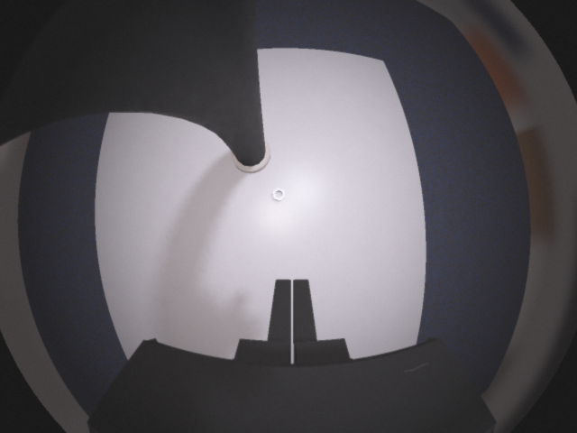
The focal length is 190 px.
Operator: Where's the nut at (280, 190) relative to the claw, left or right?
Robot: left
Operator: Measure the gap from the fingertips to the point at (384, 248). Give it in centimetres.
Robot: 40.1 centimetres
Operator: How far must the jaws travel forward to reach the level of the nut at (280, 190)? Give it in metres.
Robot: 0.306 metres
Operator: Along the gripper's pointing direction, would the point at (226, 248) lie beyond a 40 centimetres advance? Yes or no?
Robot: no
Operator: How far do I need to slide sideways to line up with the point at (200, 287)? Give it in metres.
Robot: 0.217 metres left
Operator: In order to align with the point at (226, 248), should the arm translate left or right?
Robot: left
